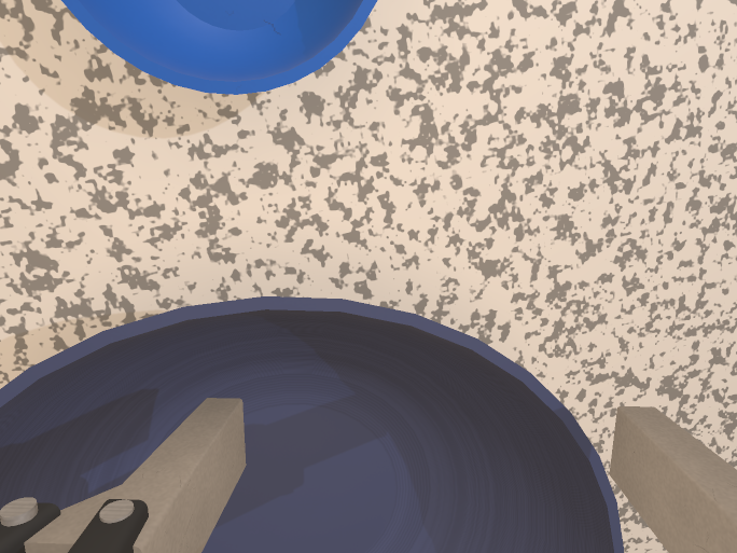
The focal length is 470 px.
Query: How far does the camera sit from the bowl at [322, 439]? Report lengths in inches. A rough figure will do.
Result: About 7 inches from the camera.
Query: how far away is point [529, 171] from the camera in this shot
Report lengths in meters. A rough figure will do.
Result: It's roughly 0.16 meters from the lens.
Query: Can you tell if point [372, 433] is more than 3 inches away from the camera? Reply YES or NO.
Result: YES
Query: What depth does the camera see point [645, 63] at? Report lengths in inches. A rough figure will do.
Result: 6 inches, roughly.
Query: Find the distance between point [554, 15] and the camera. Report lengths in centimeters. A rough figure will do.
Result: The depth is 15 centimeters.
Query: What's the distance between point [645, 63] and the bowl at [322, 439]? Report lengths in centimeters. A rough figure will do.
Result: My estimate is 17 centimeters.
